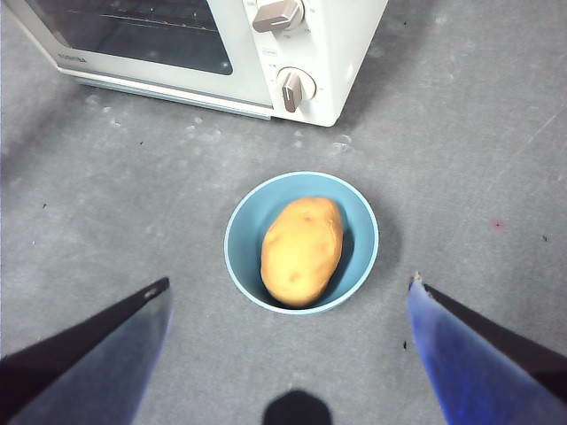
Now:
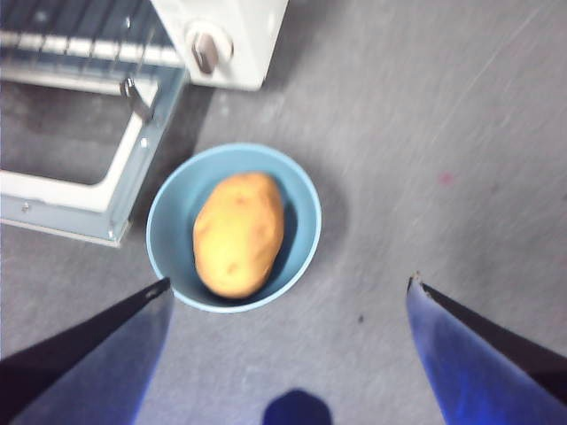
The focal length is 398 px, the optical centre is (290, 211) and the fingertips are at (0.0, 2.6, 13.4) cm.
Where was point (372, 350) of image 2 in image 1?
[413, 375]
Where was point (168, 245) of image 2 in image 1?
[240, 252]
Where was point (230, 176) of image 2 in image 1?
[300, 198]
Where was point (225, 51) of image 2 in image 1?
[308, 92]
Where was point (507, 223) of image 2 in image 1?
[555, 272]
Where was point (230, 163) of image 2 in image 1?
[301, 187]
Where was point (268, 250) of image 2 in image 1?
[327, 265]
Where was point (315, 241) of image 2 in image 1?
[371, 263]
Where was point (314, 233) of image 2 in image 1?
[370, 255]
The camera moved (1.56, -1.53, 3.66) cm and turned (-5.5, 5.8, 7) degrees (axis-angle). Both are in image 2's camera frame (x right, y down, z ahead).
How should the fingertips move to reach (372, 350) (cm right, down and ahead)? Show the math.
Same point in image 1: (413, 375)
Lens distortion: small
Corrected for the turn = (413, 375) rotated by (5.5, -5.8, -7) degrees = (383, 316)
Disparity in y = 316 − 350 = -34 px
Pixels from centre = 316 − 211 = 105 px
Depth = (focal length × move down − pixels from centre × move ahead) ÷ disparity = (398 × (-1.53) − 105 × 3.66) ÷ (-34) = (-608.94 − 384.3) ÷ (-34) = -993.24 ÷ (-34) = 29.2 cm
Right of the camera = (x − centre x) × depth ÷ focal length = (372 − 290) × 29.2 ÷ 398 = 6.0 cm
Down from the camera = (y − centre y) × depth ÷ focal length = (350 − 211) × 29.2 ÷ 398 = 10.2 cm
From the fingertips = (right, down, depth) − fingertips = (6.0, 10.2, 29.2) − (0.0, 2.6, 13.4) = (6.0, 7.6, 15.8) cm
Between the fingers? no
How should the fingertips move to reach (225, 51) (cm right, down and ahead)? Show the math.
Same point in image 1: (308, 92)
Lens distortion: small
Corrected for the turn = (308, 92) rotated by (5.5, -5.8, -7) degrees = (250, 50)
Disparity in x = 250 − 225 = 25 px
Pixels from centre = 250 − 290 = -40 px
Depth = (focal length × move right − pixels from centre × move ahead) ÷ disparity = (398 × 1.56 − (-40) × 3.66) ÷ 25 = (620.88 − (-146.4)) ÷ 25 = 767.28 ÷ 25 = 30.7 cm
Right of the camera = (x − centre x) × depth ÷ focal length = (225 − 290) × 30.7 ÷ 398 = -5.0 cm
Down from the camera = (y − centre y) × depth ÷ focal length = (51 − 211) × 30.7 ÷ 398 = -12.3 cm
From the fingertips = (right, down, depth) − fingertips = (-5.0, -12.3, 30.7) − (0.0, 2.6, 13.4) = (-5.0, -14.9, 17.3) cm
Between the fingers? no
